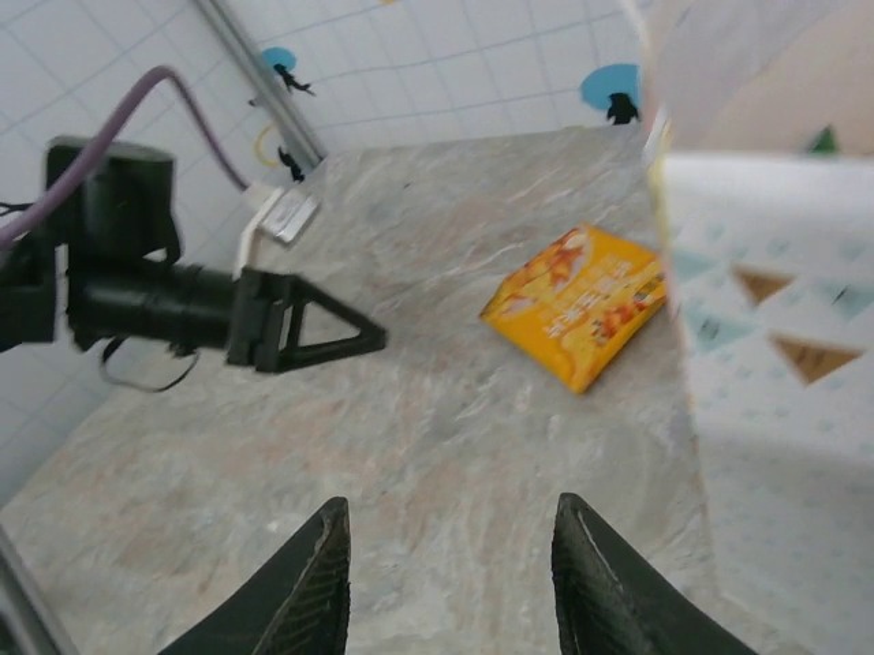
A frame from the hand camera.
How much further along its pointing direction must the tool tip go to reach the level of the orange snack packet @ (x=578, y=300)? ~32.7 cm
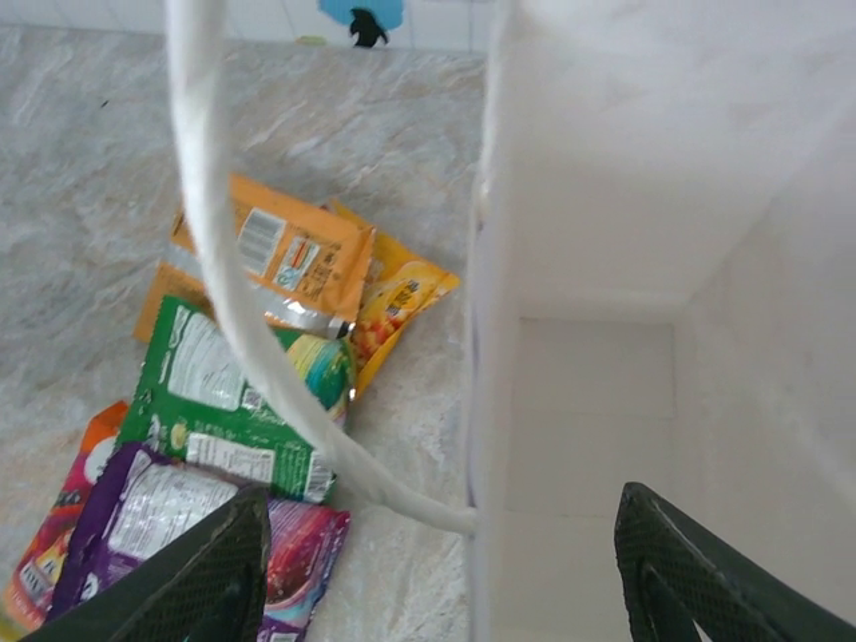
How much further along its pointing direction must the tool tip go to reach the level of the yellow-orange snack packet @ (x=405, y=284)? ~28.7 cm
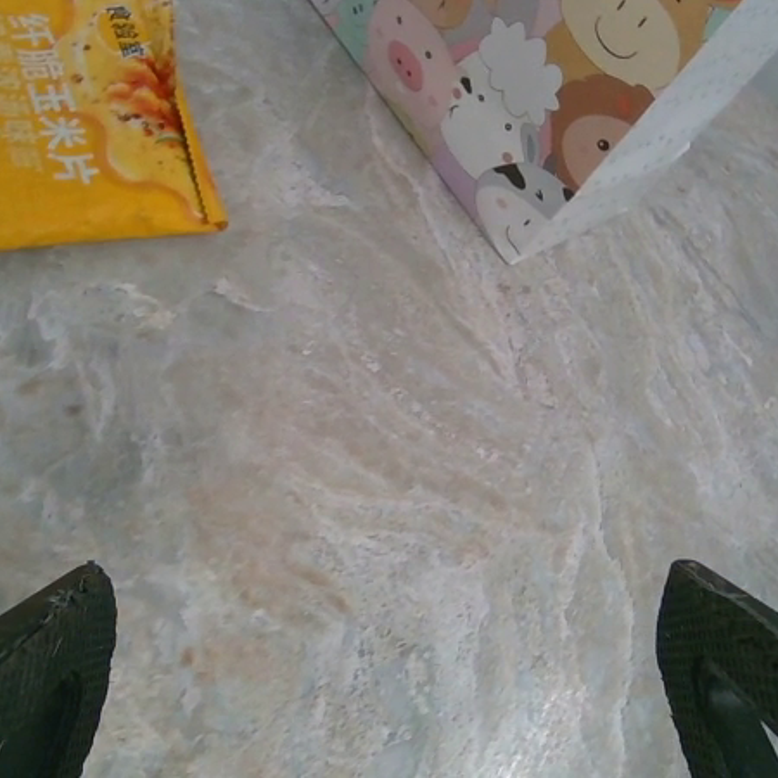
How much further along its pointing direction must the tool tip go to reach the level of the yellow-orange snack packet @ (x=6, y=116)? ~20.4 cm
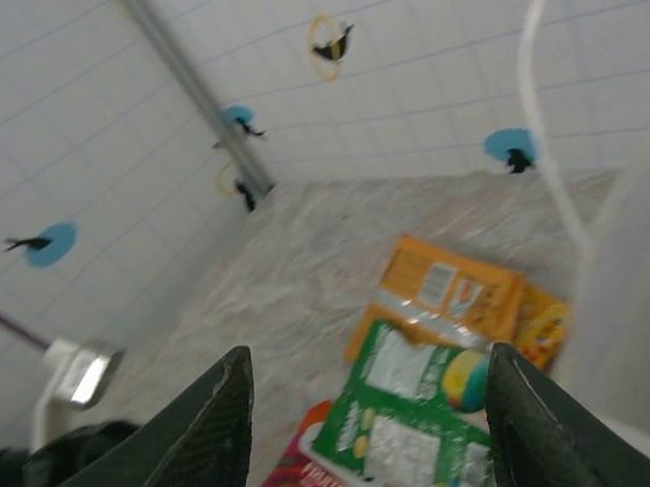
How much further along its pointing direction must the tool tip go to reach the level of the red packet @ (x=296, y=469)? ~20.6 cm
